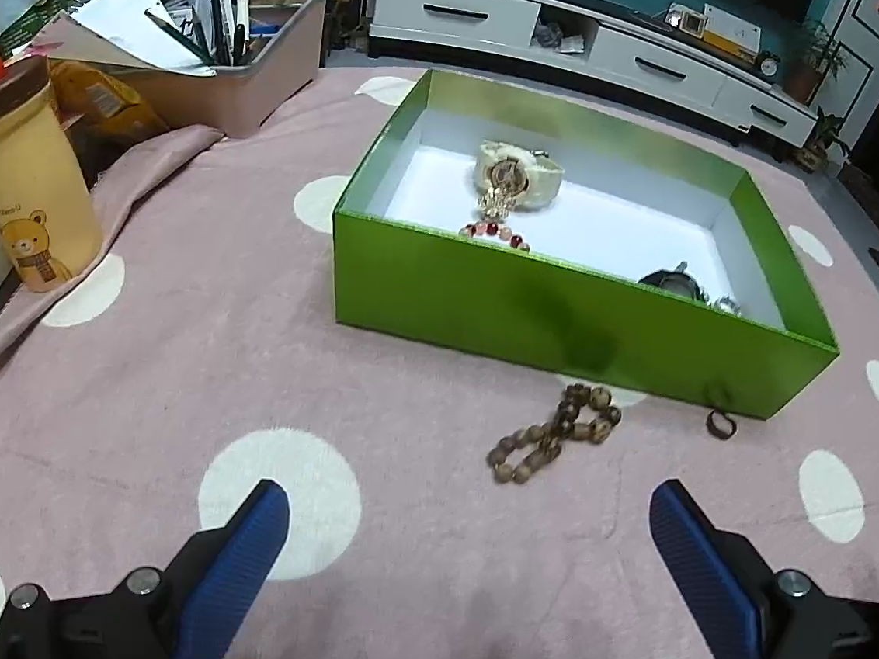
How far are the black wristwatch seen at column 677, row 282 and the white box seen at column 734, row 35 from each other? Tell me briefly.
Around 223.2 cm.

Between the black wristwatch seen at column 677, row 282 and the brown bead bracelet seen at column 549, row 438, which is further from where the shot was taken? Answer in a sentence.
The black wristwatch is the more distant one.

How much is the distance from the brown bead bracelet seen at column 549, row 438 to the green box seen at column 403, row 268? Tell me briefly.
Somewhere around 10.4 cm.

